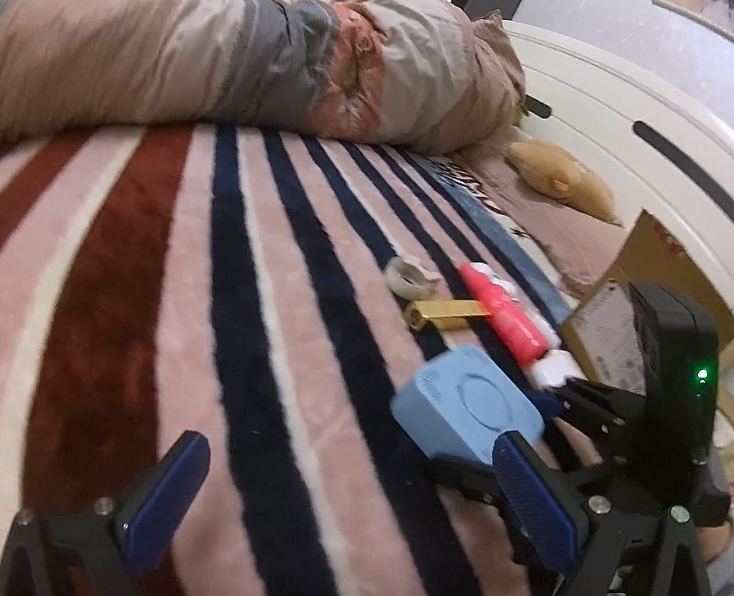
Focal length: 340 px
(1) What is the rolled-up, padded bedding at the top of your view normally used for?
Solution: Keeping warm in bed
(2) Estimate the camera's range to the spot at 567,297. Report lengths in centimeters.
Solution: around 42.5 centimetres
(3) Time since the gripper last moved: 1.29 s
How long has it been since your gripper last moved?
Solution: It has been 1.29 seconds since my gripper last moved.
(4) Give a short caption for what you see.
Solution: Gripper and small items on a striped blanket
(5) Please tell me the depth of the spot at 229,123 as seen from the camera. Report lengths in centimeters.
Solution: around 44.8 centimetres
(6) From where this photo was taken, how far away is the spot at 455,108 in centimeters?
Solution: around 55.4 centimetres
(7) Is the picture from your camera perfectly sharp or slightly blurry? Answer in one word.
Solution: Blurry
